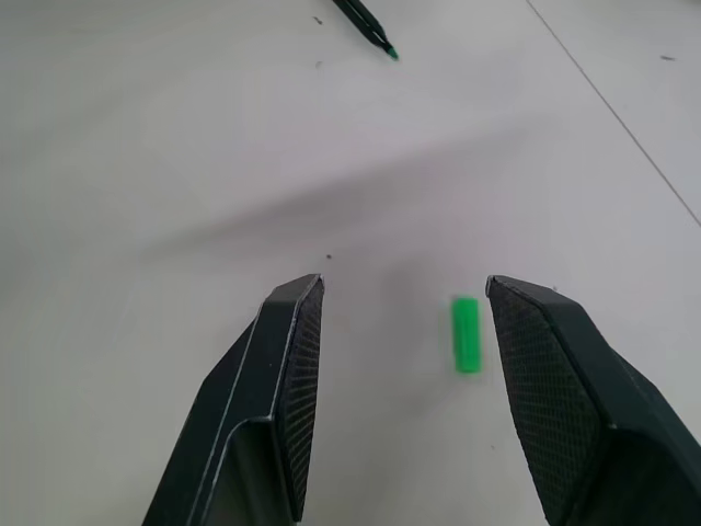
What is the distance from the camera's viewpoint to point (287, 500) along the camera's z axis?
0.068 meters

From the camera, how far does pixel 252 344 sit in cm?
6.9

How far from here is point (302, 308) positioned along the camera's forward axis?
3.07 inches

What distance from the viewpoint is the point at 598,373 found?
0.061 m

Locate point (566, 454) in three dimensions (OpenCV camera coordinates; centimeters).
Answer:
(3.3, 2.9, 6.4)

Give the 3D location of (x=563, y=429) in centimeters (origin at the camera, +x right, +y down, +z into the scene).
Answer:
(3.3, 2.5, 6.5)

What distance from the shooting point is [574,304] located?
7.4 centimetres

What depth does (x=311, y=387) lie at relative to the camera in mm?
82

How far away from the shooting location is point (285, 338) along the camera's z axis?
0.070 metres

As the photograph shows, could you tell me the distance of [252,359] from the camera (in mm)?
67

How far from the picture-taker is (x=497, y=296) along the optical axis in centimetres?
9.8
